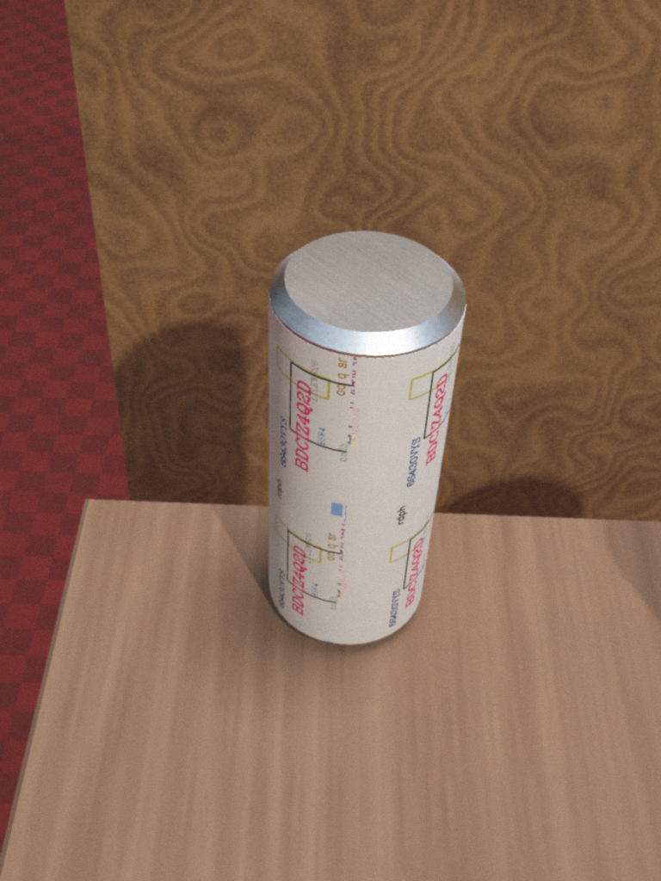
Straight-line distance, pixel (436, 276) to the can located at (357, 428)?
Around 4.6 cm
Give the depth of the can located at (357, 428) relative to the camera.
Around 29.7 cm
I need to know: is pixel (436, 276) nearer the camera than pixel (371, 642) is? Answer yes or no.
Yes
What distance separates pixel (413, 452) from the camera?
Around 31.0 cm
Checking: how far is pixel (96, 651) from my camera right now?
Around 36.7 cm
